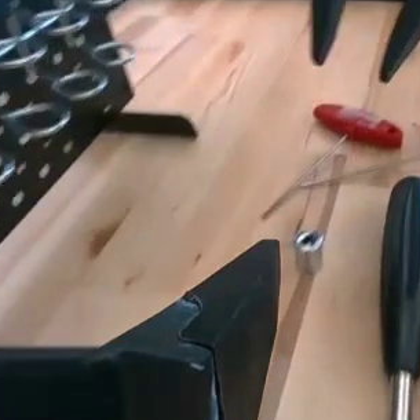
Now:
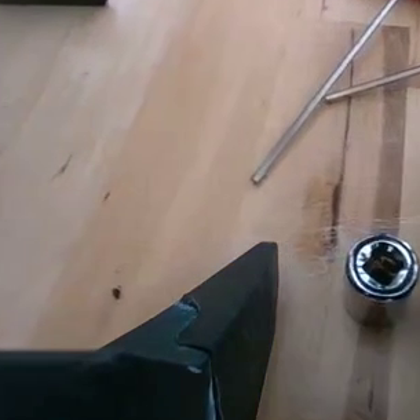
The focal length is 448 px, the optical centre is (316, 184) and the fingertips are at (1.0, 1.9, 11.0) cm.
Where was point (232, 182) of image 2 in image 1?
[252, 218]
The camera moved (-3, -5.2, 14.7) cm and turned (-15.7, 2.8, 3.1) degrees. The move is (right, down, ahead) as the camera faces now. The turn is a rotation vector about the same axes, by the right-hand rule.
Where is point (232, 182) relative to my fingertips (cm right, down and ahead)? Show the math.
In image 1: (252, 218)
Lens distortion: small
With the camera's turn undone = (252, 218) rotated by (15.7, -2.8, -3.1) degrees = (227, 98)
Parallax in y = 98 - 182 = -84 px
Pixels from centre = 98 - 184 = -86 px
Depth = (focal length * move down - pixels from centre * move ahead) / parallax = (448 * (-5.2) - (-86) * 14.7) / (-84) = (-2329.6 - (-1264.2)) / (-84) = -1065.4 / (-84) = 12.7 cm
Right of the camera = (x - centre x) * depth / focal length = (232 - 316) * 12.7 / 448 = -2.4 cm
Down from the camera = (y - centre y) * depth / focal length = (182 - 184) * 12.7 / 448 = -0.1 cm
From the fingertips = (right, down, depth) - fingertips = (-2.4, -0.1, 12.7) - (1.0, 1.9, 11.0) = (-3.4, -2.0, 1.7) cm
Between the fingers? no
